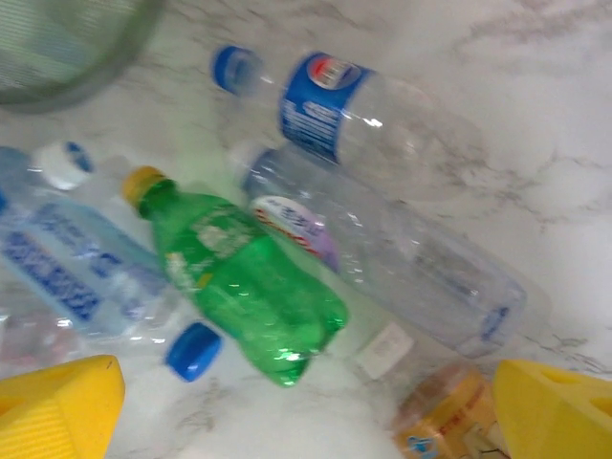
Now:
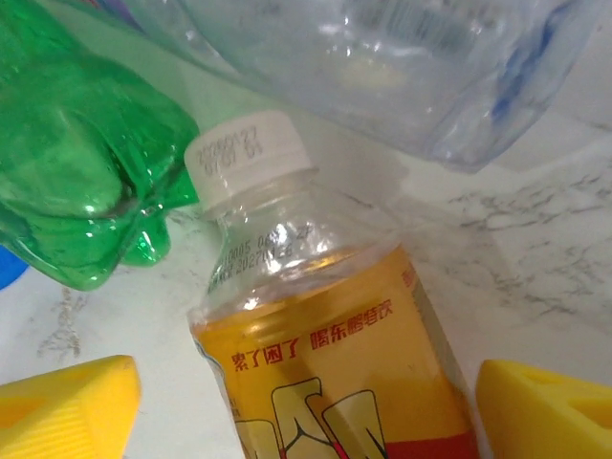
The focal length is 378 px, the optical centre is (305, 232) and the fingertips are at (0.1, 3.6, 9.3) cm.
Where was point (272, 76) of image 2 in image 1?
[390, 301]
